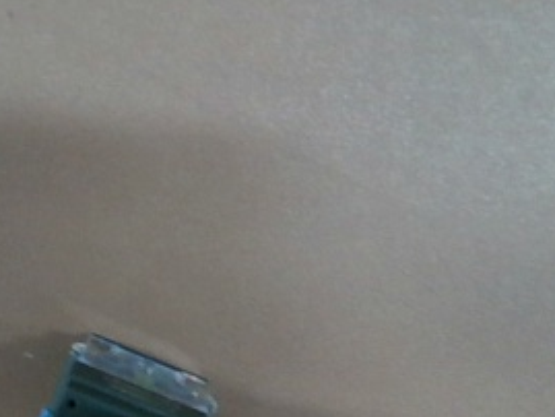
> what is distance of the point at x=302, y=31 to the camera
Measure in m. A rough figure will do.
The distance between the lens and the point at x=302, y=31 is 0.19 metres.
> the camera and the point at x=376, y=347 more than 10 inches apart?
no
